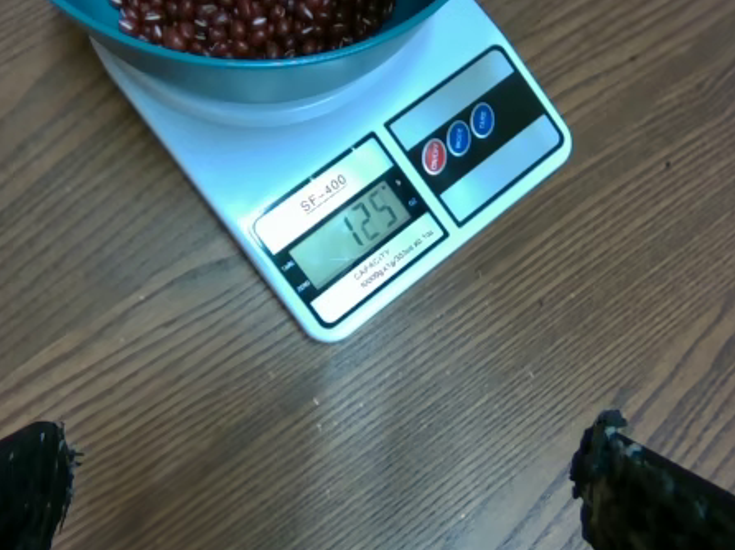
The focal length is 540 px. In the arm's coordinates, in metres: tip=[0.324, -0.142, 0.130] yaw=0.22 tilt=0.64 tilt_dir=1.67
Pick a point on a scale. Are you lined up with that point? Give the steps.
Scale: at (353, 180)
Spot straight below the gripper: (302, 398)
Gap right in the image ≈ 0.019 m
Gap up in the image ≈ 0.091 m
Image right, in the arm's axes = (cos(yaw), sin(yaw)) = (cos(0.22), sin(0.22)) = (0.976, 0.218)
Image up, in the arm's axes = (-sin(yaw), cos(yaw)) = (-0.218, 0.976)
Move = gap right × image right + gap up × image up = 0.019 × (0.976, 0.218) + 0.091 × (-0.218, 0.976) = (-0.001, 0.093) m
Target = tip + move = (0.324, -0.142) + (-0.001, 0.093) = (0.323, -0.049) m
Distance to move = √((-0.001)² + 0.093²) = 0.093 m
Lined up (within 0.02 m)? 0.093 ≥ 0.02, so no
